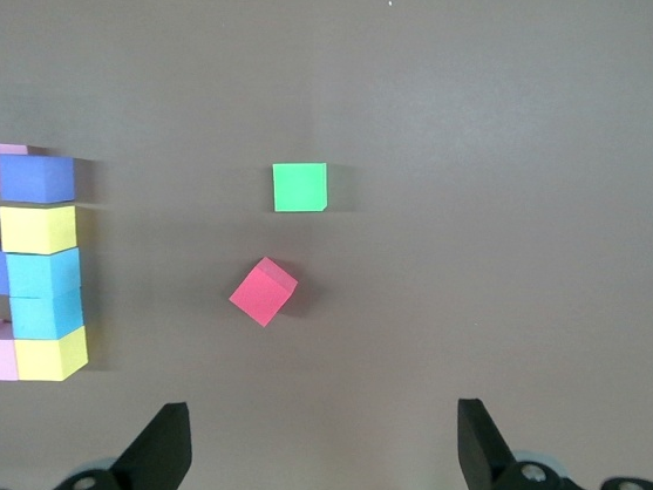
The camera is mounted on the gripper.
Measured from the camera, the green cube is 57.1 cm away.
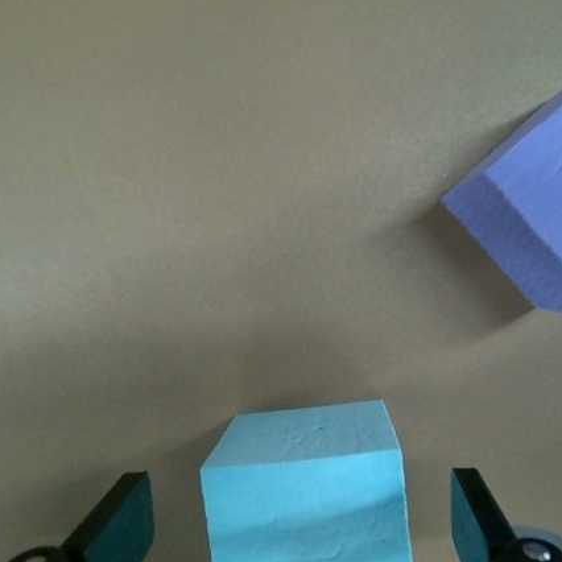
Measured from the camera, the light blue block @ column 308, row 515 is 14.5 cm away.
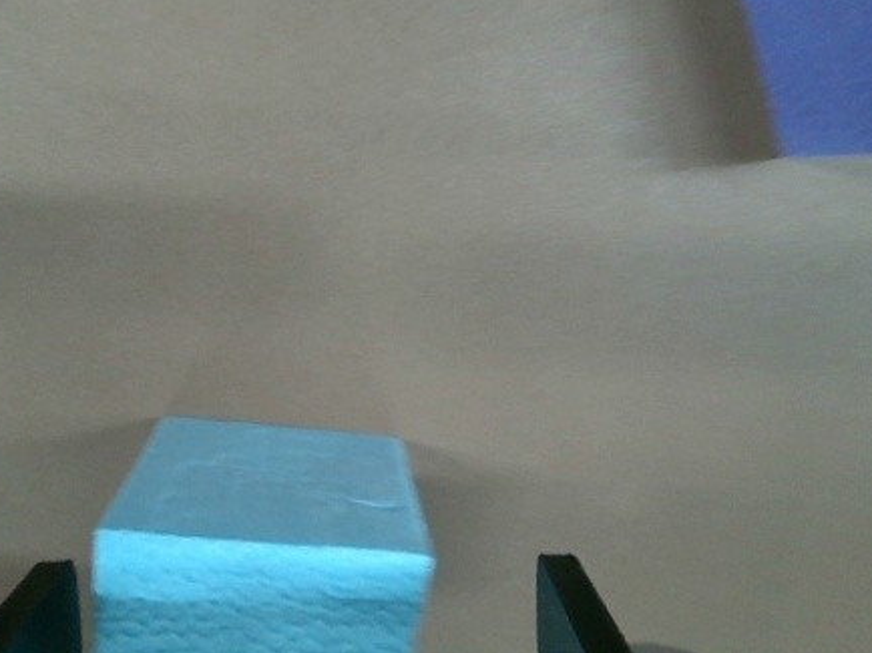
Measured from the camera, the light blue block @ column 264, row 561 is 12.6 cm away.
